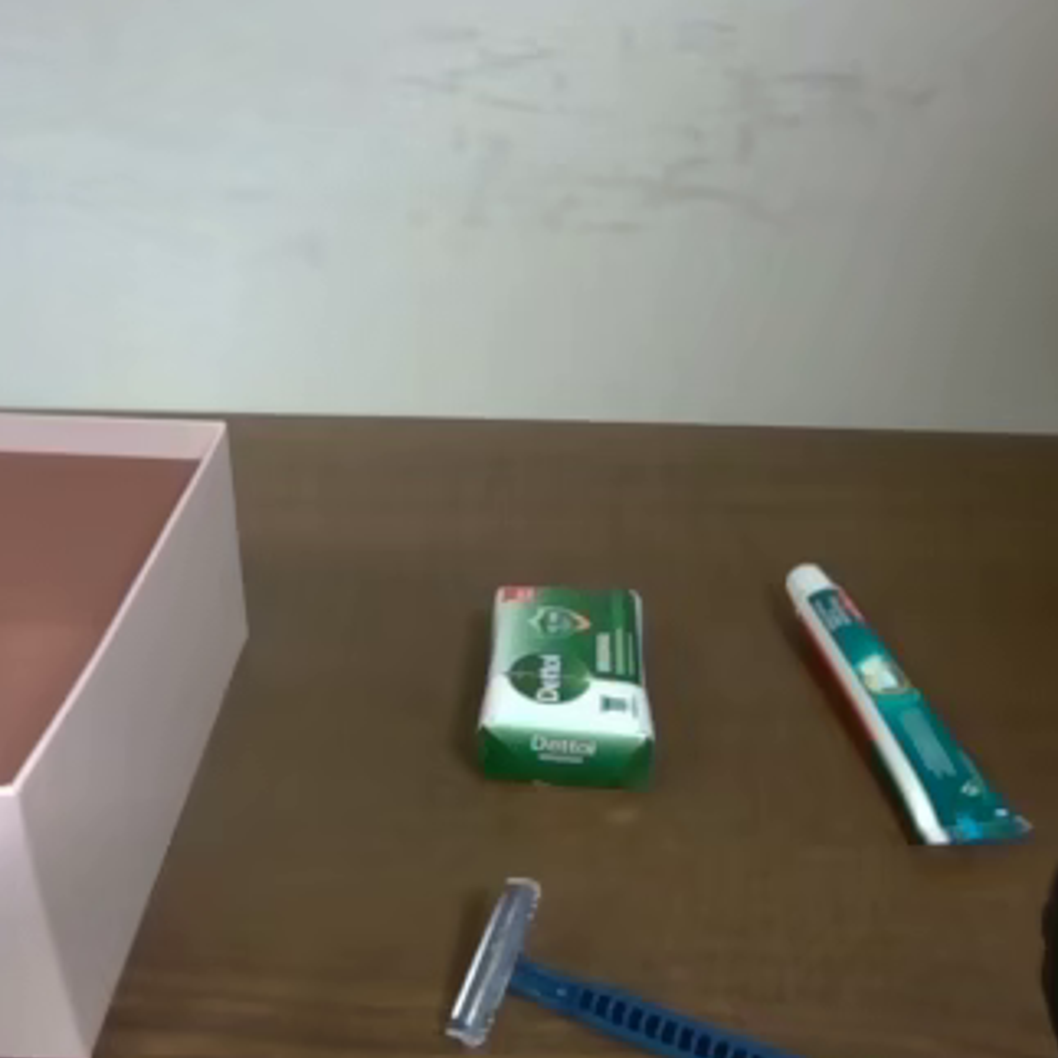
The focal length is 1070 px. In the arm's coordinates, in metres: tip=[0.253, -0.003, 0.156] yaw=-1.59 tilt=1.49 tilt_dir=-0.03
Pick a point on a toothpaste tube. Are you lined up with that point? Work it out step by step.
Toothpaste tube: at (961, 817)
Going straight down, the gripper lands: below the image
Error right in the image ≈ 0.158 m
Error up in the image ≈ 0.183 m
Image right, in the arm's axes = (cos(yaw), sin(yaw)) = (cos(-1.59), sin(-1.59)) = (-0.019, -1.000)
Image up, in the arm's axes = (-sin(yaw), cos(yaw)) = (1.000, -0.019)
Move = error right · image right + error up · image up = 0.158 · (-0.019, -1.000) + 0.183 · (1.000, -0.019) = (0.180, -0.161) m
Target = tip + move = (0.253, -0.003) + (0.180, -0.161) = (0.433, -0.164) m
Distance to move = √(0.180² + (-0.161)²) = 0.241 m
Lined up (within 0.02 m)? 0.241 ≥ 0.02, so no
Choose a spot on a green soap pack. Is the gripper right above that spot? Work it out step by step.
Green soap pack: at (568, 709)
Going straight down, the gripper lands: below the image
Error right in the image ≈ 0.034 m
Error up in the image ≈ 0.212 m
Image right, in the arm's axes = (cos(yaw), sin(yaw)) = (cos(-1.59), sin(-1.59)) = (-0.019, -1.000)
Image up, in the arm's axes = (-sin(yaw), cos(yaw)) = (1.000, -0.019)
Move = error right · image right + error up · image up = 0.034 · (-0.019, -1.000) + 0.212 · (1.000, -0.019) = (0.211, -0.038) m
Target = tip + move = (0.253, -0.003) + (0.211, -0.038) = (0.464, -0.041) m
Distance to move = √(0.211² + (-0.038)²) = 0.214 m
Lined up (within 0.02 m)? 0.214 ≥ 0.02, so no
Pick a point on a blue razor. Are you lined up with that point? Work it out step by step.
Blue razor: at (676, 1036)
Going straight down, the gripper lands: below the image
Error right in the image ≈ 0.056 m
Error up in the image ≈ 0.107 m
Image right, in the arm's axes = (cos(yaw), sin(yaw)) = (cos(-1.59), sin(-1.59)) = (-0.019, -1.000)
Image up, in the arm's axes = (-sin(yaw), cos(yaw)) = (1.000, -0.019)
Move = error right · image right + error up · image up = 0.056 · (-0.019, -1.000) + 0.107 · (1.000, -0.019) = (0.106, -0.058) m
Target = tip + move = (0.253, -0.003) + (0.106, -0.058) = (0.359, -0.061) m
Distance to move = √(0.106² + (-0.058)²) = 0.121 m
Lined up (within 0.02 m)? 0.121 ≥ 0.02, so no
